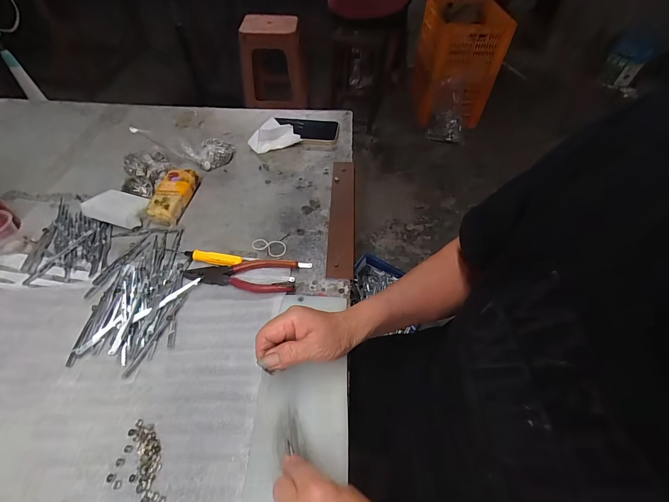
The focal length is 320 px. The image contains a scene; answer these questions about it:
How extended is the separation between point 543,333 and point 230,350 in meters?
0.31

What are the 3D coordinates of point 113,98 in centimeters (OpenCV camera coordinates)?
(-158.4, -109.6, 229.6)

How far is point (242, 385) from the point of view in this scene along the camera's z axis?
346mm

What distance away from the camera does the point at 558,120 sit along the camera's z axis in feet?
5.45

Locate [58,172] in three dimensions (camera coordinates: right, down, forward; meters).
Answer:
(-0.497, -0.140, 0.576)

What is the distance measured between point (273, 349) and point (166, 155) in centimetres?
44.1

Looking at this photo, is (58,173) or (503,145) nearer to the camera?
(58,173)

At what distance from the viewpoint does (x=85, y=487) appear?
0.953 feet

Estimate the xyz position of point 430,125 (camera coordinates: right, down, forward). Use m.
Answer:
(0.463, -0.601, 1.538)

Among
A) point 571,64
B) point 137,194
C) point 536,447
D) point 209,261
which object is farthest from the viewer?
point 571,64

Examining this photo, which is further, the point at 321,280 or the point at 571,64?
the point at 571,64

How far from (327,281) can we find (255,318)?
0.10 metres

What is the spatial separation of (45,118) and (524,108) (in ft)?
6.11

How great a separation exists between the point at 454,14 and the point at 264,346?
4.935 feet

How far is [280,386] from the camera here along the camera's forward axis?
1.135 ft

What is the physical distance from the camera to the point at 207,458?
30.7cm

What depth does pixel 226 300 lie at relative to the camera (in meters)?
0.41

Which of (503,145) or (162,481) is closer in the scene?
(162,481)

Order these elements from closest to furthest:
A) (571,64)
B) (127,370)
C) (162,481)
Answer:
(162,481), (127,370), (571,64)

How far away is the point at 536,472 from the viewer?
19.6 cm

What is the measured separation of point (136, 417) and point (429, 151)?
1542 millimetres

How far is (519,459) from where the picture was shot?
0.681 ft

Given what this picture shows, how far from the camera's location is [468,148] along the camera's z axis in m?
1.60
